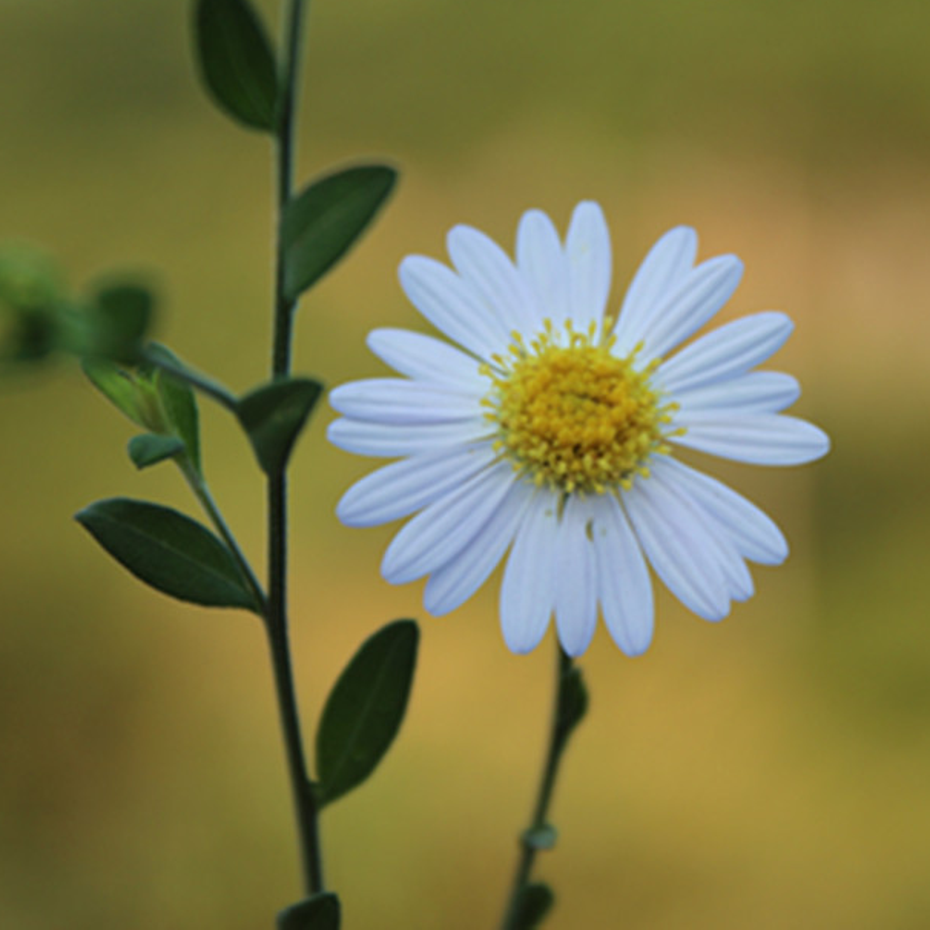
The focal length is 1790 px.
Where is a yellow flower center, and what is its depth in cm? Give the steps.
Pixel: (574, 410)
Endpoints: (484, 367), (663, 451)
Span in pixels = √((663 - 484)² + (451 - 367)²) = 198 px
True span ≈ 1.3 cm
Distance = focal length · true span / span in pixels = 1790 · 1.3 / 198 = 11.8 cm
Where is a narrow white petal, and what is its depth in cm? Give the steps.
Pixel: (404, 436)
Endpoints: (327, 439), (493, 432)
Span in pixels = √((493 - 327)² + (439 - 432)²) = 166 px
True span ≈ 1.0 cm
Distance = focal length · true span / span in pixels = 1790 · 1.0 / 166 = 10.8 cm
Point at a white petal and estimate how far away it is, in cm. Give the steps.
Pixel: (530, 576)
Endpoints: (517, 654), (544, 490)
Span in pixels = √((544 - 517)² + (654 - 490)²) = 166 px
True span ≈ 1.0 cm
Distance = focal length · true span / span in pixels = 1790 · 1.0 / 166 = 10.8 cm
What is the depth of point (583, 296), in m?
0.119
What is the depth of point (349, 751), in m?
0.110
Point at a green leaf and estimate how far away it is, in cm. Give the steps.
Pixel: (366, 709)
Endpoints: (323, 806), (405, 619)
Span in pixels = √((405 - 323)² + (806 - 619)²) = 204 px
True span ≈ 1.3 cm
Distance = focal length · true span / span in pixels = 1790 · 1.3 / 204 = 11.4 cm
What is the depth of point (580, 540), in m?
0.115
